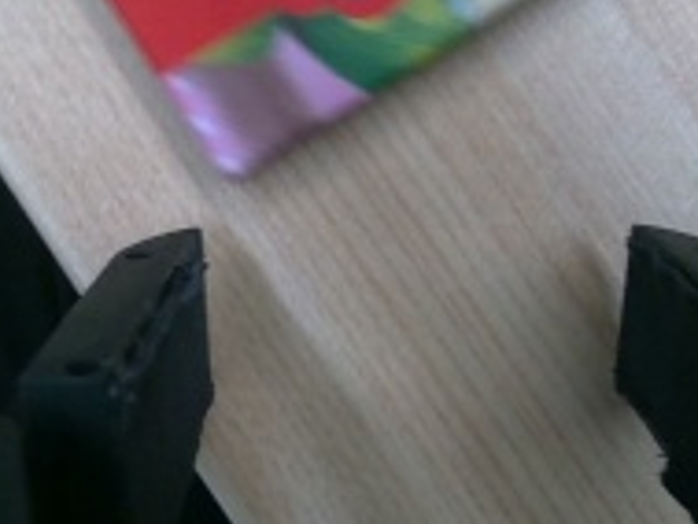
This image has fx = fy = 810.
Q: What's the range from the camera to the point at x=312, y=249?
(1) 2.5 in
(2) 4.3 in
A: (2) 4.3 in
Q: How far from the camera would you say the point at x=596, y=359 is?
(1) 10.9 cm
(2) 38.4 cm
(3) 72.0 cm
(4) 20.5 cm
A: (1) 10.9 cm
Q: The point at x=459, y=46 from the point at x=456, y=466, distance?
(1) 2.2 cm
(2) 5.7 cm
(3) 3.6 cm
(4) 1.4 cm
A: (2) 5.7 cm
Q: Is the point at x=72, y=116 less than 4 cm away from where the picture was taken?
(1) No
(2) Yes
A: (1) No
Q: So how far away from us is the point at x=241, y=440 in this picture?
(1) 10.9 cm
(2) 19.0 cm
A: (1) 10.9 cm
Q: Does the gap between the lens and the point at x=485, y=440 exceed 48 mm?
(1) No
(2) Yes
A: (2) Yes
